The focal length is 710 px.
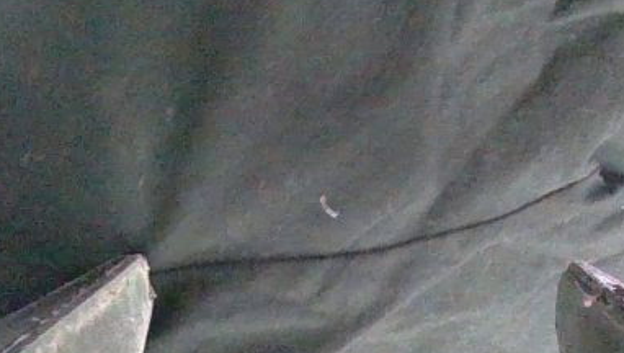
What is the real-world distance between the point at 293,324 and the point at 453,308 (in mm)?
56

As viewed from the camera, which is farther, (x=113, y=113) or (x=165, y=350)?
(x=165, y=350)

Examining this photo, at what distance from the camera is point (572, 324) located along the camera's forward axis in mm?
133

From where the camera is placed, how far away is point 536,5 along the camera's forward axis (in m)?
0.169

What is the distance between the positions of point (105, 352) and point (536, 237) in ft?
0.448

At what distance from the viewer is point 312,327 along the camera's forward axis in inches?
7.43

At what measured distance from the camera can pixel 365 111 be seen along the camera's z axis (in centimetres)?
16.2

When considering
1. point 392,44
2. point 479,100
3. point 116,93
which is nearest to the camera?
point 116,93

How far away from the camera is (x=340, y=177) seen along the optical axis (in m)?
0.170

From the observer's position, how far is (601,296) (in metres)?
0.119

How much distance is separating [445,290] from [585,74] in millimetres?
73

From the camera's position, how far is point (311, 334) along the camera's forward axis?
189 mm

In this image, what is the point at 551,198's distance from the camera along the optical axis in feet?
0.671

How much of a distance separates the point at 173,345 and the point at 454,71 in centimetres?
9.4

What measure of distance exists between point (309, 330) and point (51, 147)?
8.7 cm

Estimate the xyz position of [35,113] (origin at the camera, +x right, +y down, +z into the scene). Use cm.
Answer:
(-4.9, -1.1, 12.8)

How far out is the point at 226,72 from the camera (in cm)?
14.0

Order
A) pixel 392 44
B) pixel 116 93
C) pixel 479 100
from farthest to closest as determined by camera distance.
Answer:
pixel 479 100 → pixel 392 44 → pixel 116 93

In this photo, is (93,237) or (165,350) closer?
(93,237)

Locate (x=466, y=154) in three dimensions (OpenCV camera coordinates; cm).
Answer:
(4.1, -0.6, 18.5)

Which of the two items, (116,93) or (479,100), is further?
(479,100)

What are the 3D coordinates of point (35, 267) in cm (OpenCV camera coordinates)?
(-5.5, 1.8, 14.3)
